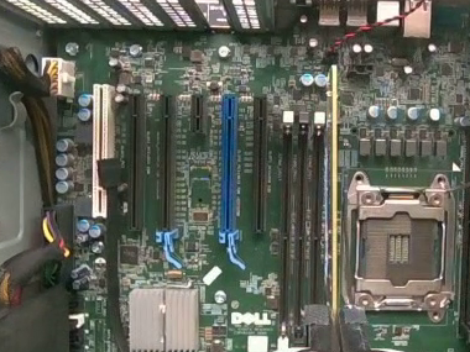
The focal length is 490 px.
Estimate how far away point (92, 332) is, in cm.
32.8
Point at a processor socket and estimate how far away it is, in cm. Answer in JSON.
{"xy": [400, 234], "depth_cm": 33.0}
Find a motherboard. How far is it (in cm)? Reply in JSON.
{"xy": [215, 122], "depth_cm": 32.6}
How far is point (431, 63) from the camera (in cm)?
33.1
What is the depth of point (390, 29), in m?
0.309
